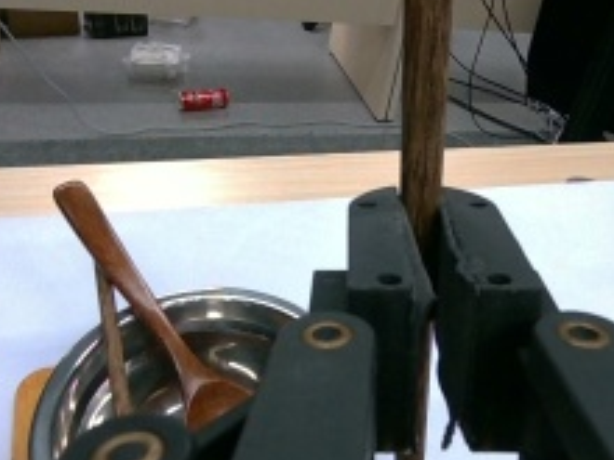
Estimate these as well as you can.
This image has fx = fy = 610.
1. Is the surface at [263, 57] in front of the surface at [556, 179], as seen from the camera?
No
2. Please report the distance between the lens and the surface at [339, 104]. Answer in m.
2.03 m
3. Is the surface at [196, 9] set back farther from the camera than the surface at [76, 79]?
No
